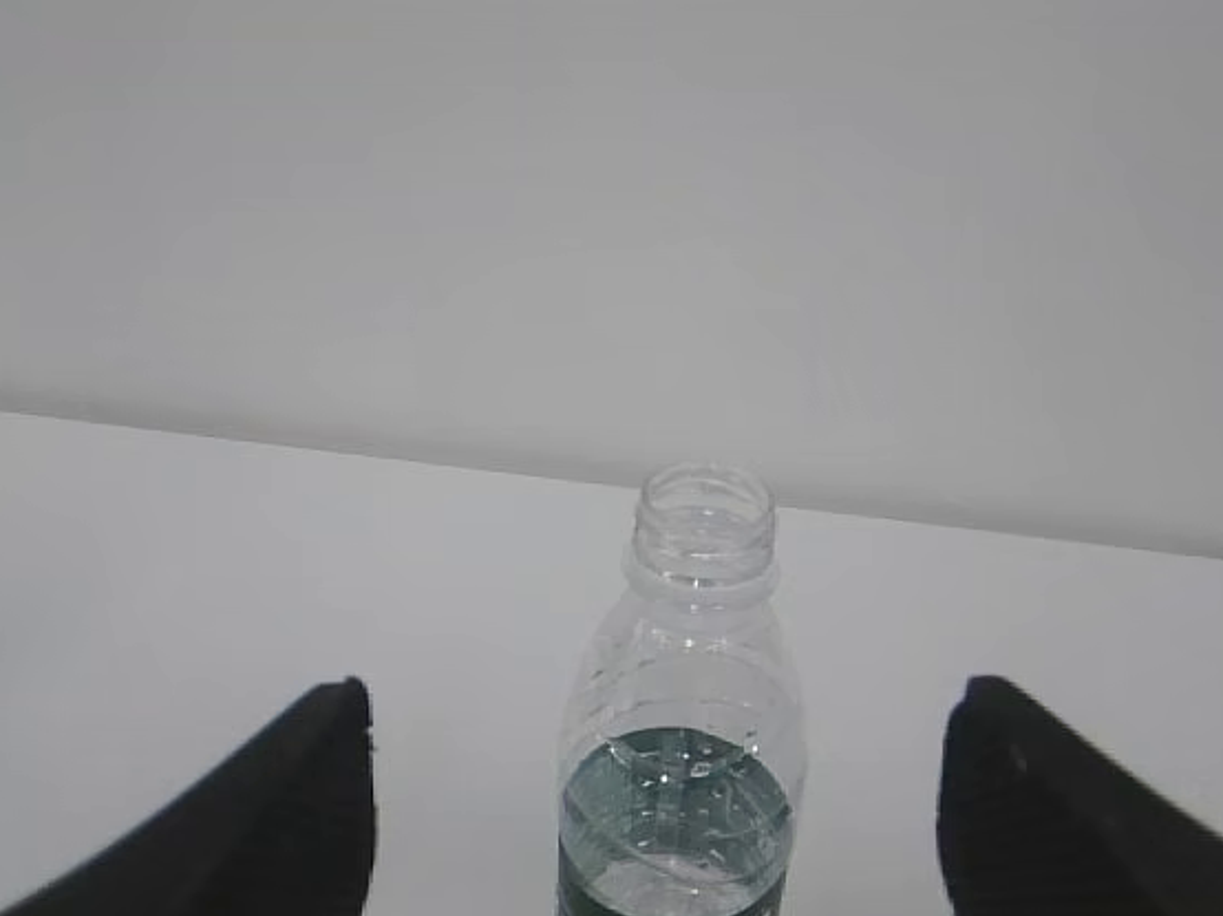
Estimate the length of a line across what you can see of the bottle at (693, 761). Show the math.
Actual size ≈ 5.7 cm
Edges: (559, 759), (804, 764)
Size in the image = √((804 - 559)² + (764 - 759)²) = 245 px
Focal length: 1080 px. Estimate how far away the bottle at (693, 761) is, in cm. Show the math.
Distance from the camera = focal length × actual size / size in the image = 1080 × 5.7 / 245 = 25.1 cm
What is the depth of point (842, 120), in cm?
47.8
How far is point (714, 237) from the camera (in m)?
0.514
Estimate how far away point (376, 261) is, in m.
0.543
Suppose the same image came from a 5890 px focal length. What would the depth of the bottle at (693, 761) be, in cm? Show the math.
Distance from the camera = focal length × actual size / size in the image = 5890 × 5.7 / 245 = 137.0 cm
